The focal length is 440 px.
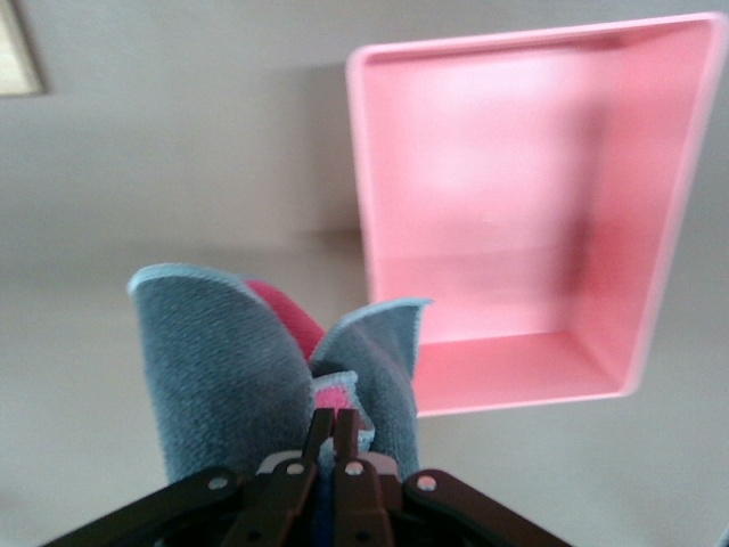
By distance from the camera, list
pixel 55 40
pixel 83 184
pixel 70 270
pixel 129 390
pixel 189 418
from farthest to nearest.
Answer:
pixel 129 390 > pixel 70 270 > pixel 83 184 > pixel 55 40 > pixel 189 418

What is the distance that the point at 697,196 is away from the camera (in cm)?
44.0

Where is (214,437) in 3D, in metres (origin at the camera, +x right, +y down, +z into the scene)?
(-0.052, 0.055, 0.149)

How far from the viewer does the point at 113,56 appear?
36.1cm

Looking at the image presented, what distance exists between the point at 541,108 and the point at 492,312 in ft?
0.71

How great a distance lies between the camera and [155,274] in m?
0.17

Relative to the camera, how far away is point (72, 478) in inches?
23.03

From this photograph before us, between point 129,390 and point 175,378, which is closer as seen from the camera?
point 175,378

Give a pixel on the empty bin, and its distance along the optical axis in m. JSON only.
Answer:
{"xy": [517, 206], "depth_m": 0.436}

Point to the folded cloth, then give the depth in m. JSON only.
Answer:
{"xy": [211, 352], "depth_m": 0.161}

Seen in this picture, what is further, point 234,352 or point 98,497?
point 98,497

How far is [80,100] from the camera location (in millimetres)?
375

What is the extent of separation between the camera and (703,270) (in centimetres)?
48.0

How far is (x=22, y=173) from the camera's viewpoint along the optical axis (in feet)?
1.31

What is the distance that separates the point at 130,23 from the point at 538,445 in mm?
655

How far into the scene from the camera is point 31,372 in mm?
502

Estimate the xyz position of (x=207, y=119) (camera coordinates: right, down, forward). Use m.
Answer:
(-0.141, -0.138, 0.387)

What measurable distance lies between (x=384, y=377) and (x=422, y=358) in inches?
12.62

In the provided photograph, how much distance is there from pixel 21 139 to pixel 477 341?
1.607ft
